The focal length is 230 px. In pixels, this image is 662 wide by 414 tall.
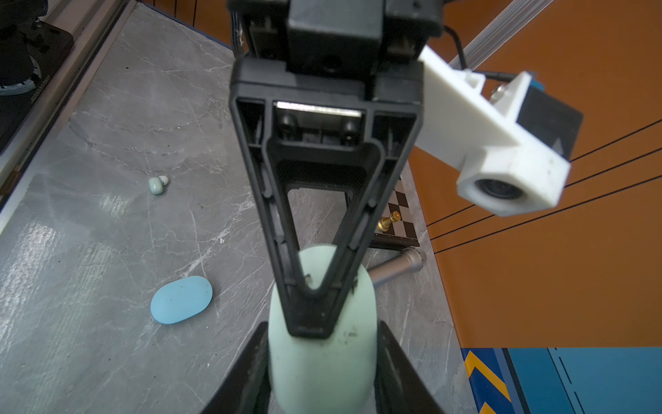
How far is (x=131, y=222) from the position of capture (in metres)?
0.278

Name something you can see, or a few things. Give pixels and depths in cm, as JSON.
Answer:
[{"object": "metal cylinder", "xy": [397, 265], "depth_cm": 44.8}, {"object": "pale mint charging case", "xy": [322, 358], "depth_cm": 7.9}]

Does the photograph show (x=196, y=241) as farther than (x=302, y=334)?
Yes

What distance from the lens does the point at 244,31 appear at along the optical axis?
0.075 meters

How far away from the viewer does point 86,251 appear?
0.246 metres

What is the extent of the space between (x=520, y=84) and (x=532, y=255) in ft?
1.622

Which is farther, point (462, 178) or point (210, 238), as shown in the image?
point (210, 238)

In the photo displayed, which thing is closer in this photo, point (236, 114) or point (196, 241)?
point (236, 114)

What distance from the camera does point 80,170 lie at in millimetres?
272

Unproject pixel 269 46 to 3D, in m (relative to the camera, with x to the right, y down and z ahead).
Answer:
(-0.018, -0.048, 0.078)

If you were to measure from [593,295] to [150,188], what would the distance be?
0.687 m

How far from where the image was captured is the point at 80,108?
299 millimetres

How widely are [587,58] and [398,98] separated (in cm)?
62.9

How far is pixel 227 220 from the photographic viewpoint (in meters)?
0.340

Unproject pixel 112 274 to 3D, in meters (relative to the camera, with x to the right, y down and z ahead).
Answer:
(-0.227, 0.075, 0.250)

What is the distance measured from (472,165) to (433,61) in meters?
0.049

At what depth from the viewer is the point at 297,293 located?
0.262 feet

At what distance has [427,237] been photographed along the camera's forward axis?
604mm
